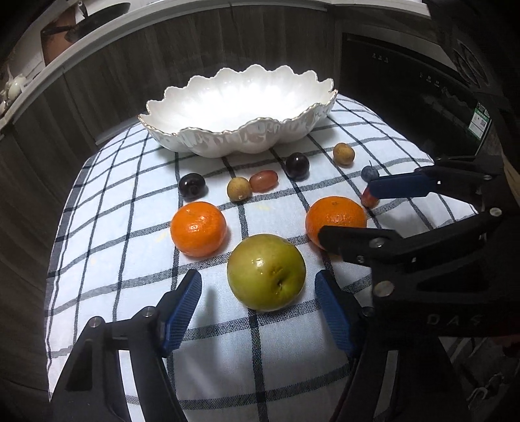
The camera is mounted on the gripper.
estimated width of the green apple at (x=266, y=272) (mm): 46
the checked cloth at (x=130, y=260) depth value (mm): 158
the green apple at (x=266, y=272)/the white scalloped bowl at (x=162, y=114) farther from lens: white scalloped bowl
